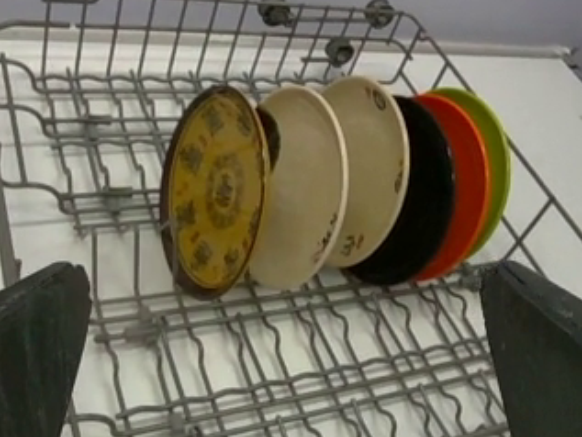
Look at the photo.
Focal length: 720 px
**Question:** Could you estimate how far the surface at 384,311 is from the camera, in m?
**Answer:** 0.573m.

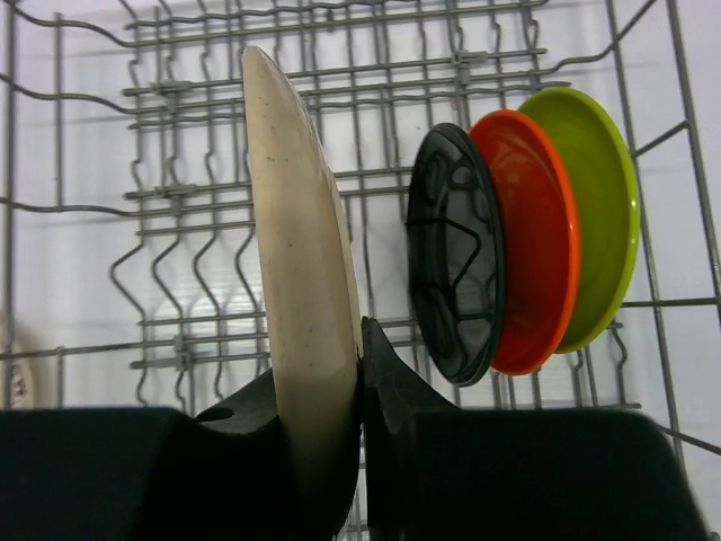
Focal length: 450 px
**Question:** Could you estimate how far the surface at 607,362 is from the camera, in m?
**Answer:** 0.320m.

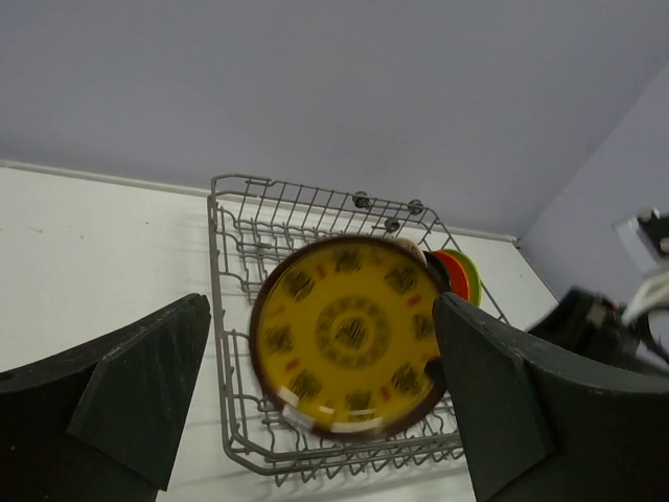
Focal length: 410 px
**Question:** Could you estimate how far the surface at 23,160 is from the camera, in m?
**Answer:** 0.640m.

